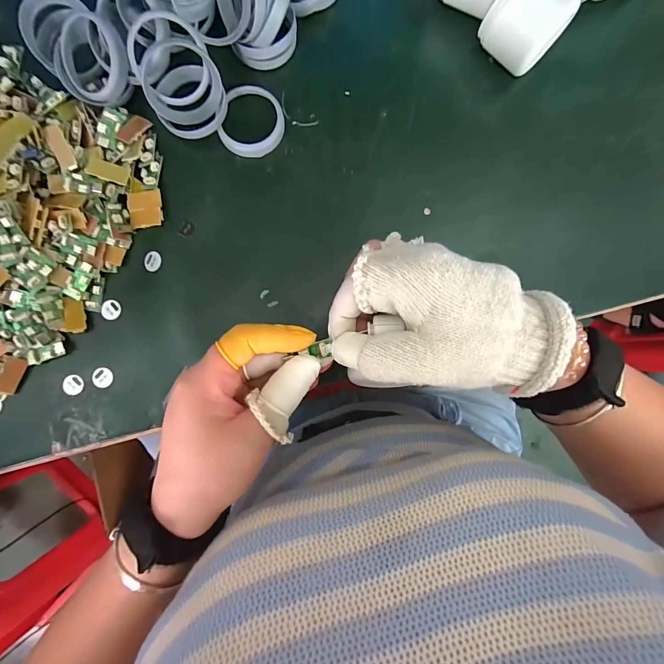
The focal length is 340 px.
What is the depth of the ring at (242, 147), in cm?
30.3
